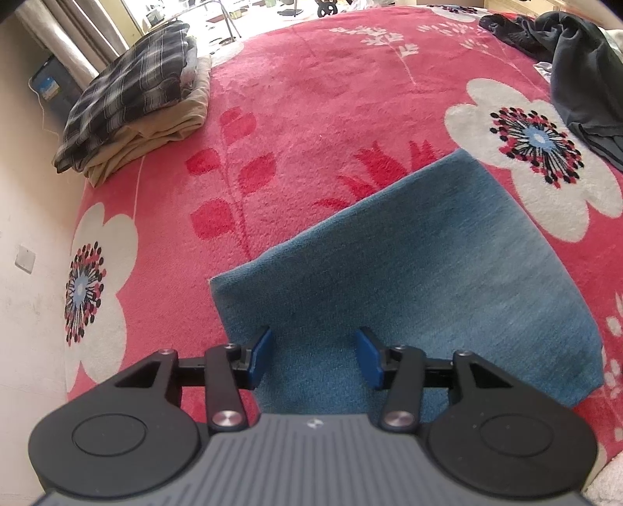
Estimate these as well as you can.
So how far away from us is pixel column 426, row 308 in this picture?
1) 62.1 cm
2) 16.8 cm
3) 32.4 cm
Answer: 2) 16.8 cm
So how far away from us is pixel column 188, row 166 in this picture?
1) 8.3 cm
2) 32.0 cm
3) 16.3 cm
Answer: 2) 32.0 cm
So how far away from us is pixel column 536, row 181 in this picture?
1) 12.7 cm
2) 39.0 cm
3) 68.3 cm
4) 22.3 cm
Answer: 4) 22.3 cm
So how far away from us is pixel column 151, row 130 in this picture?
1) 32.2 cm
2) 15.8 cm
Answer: 1) 32.2 cm
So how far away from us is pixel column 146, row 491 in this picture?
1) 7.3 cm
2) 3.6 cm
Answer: 2) 3.6 cm
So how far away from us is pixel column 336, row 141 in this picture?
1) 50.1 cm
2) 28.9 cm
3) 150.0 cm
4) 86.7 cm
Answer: 2) 28.9 cm
